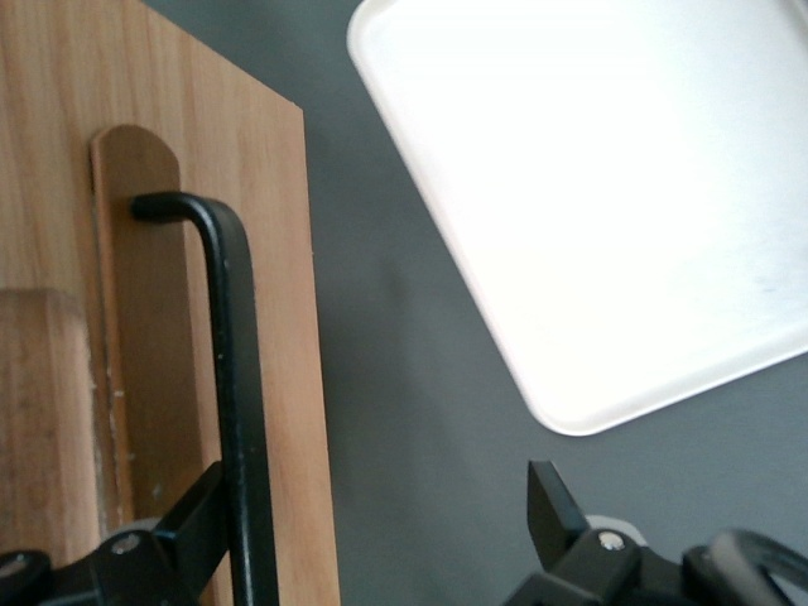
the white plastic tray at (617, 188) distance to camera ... 13.9 inches
